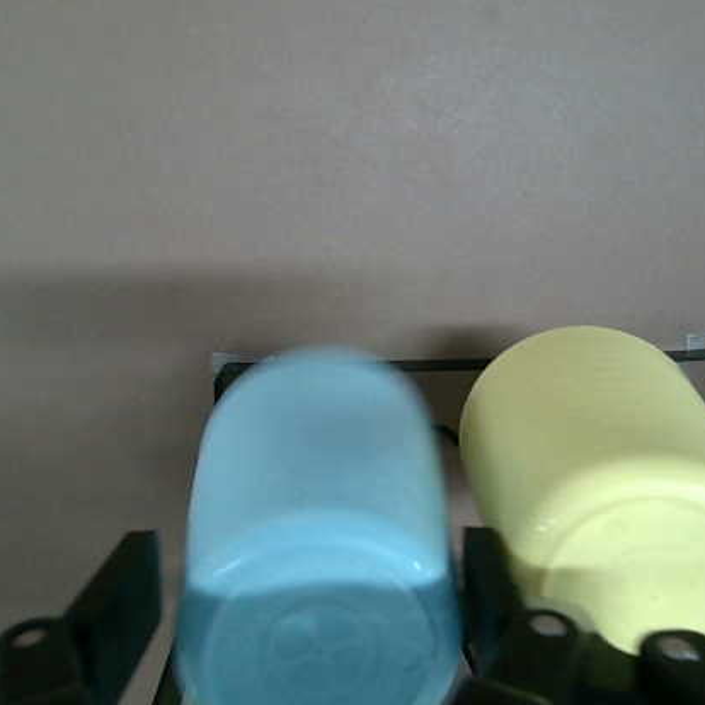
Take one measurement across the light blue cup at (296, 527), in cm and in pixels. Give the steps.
True size ≈ 5.6 cm
Endpoints: (188, 527), (448, 527)
Size in pixels = 448 - 188 = 260 px
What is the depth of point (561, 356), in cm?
18.6
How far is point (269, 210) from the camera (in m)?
0.27
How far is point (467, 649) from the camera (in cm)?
14.2
